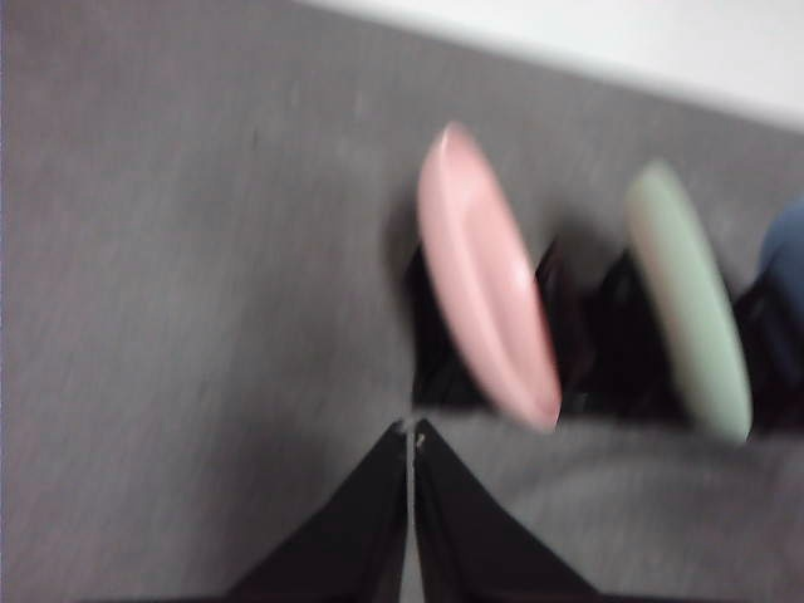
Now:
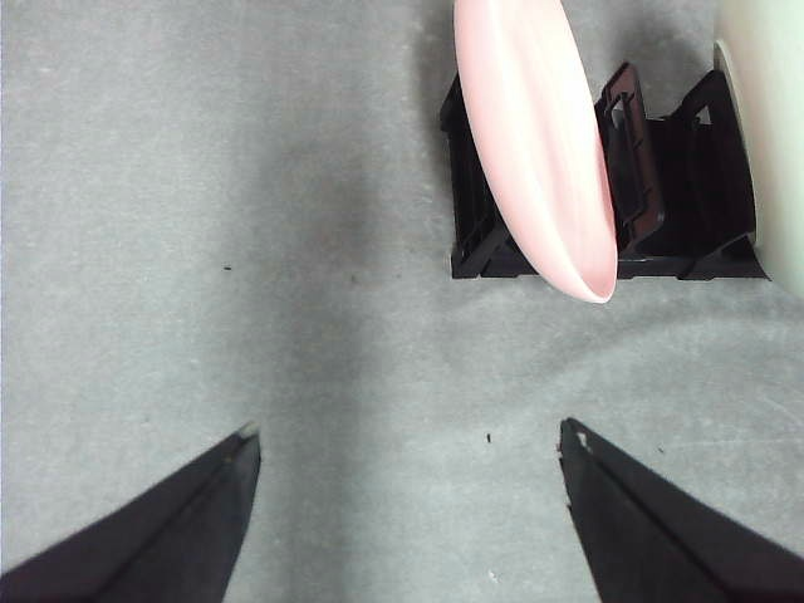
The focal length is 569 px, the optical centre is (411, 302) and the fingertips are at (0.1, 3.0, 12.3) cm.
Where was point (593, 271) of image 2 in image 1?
[539, 397]
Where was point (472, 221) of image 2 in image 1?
[432, 353]
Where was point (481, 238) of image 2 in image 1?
[438, 369]
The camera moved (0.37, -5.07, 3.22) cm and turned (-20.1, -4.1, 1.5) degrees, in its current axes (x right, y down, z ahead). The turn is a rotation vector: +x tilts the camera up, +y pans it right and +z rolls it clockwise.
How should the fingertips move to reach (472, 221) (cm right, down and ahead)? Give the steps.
In image 1: (432, 353)
Lens distortion: small
Without the rotation = (432, 353) rotated by (20.1, 4.1, -1.5) degrees = (473, 148)
Parallax in y = 148 − 221 = -73 px
Pixels from centre = 148 − 302 = -154 px
Depth = (focal length × move down − pixels from centre × move ahead) / parallax = (569 × (-5.07) − (-154) × 3.22) / (-73) = (-2884.83 − (-495.88)) / (-73) = -2388.95 / (-73) = 32.7 cm
Right of the camera = (x − centre x) × depth / focal length = (472 − 411) × 32.7 / 569 = 3.5 cm
Down from the camera = (y − centre y) × depth / focal length = (221 − 302) × 32.7 / 569 = -4.7 cm
From the fingertips = (right, down, depth) − fingertips = (3.5, -4.7, 32.7) − (0.1, 3.0, 12.3) = (3.4, -7.7, 20.4) cm
Between the fingers? no
